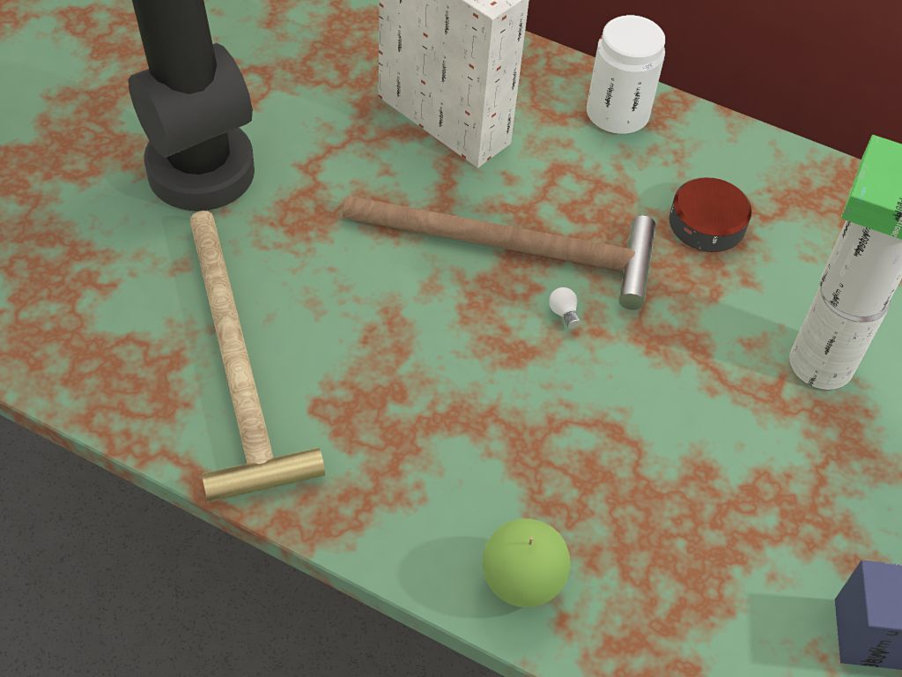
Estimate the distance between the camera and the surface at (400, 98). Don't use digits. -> One hundred forty-nine centimetres.
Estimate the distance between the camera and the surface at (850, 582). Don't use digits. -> One hundred twelve centimetres.
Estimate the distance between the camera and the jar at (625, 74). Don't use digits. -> One hundred forty-two centimetres.
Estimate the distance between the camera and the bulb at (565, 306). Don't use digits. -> One hundred thirty-two centimetres.
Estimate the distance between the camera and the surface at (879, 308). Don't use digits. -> One hundred nineteen centimetres.
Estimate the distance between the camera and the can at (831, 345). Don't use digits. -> One hundred twenty-four centimetres.
